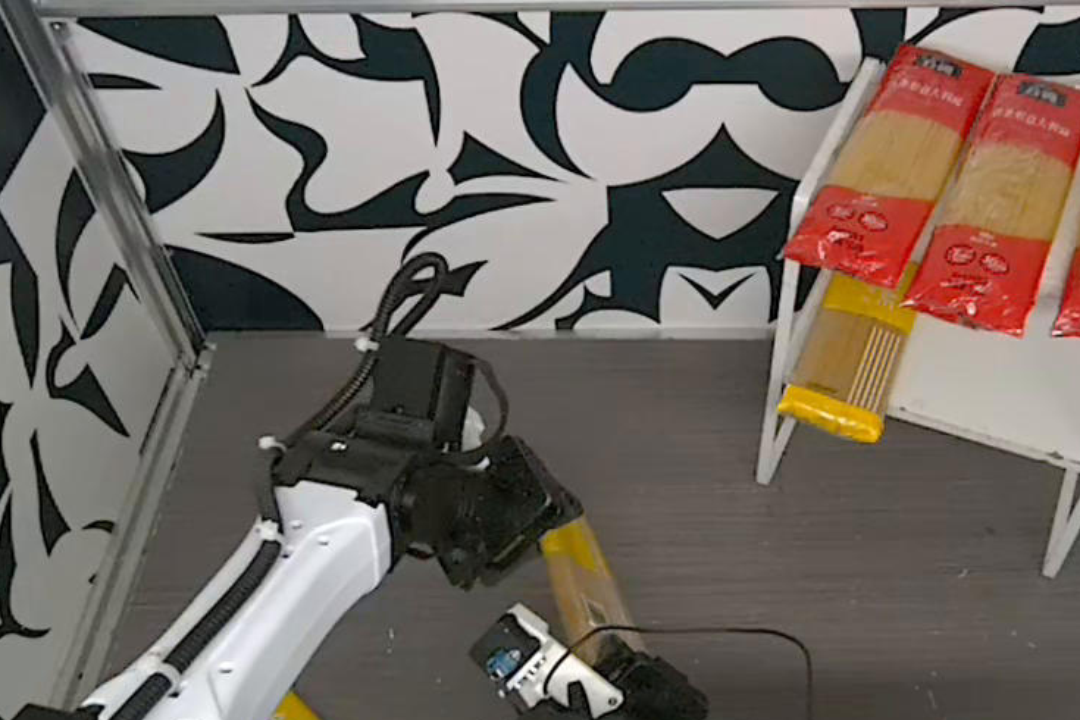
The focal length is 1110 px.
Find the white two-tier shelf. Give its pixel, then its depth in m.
(854, 357), 0.971 m
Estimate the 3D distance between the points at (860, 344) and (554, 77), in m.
0.385
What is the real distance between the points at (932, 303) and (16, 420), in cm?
77.3
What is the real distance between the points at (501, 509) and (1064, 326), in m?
0.413
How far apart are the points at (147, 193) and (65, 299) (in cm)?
14.9
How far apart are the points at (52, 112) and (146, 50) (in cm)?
10.9
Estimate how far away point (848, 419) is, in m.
0.931
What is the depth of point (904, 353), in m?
0.999
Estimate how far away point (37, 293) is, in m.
1.008
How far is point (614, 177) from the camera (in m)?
1.136
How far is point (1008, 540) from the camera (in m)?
1.079
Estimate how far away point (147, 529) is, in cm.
111.6
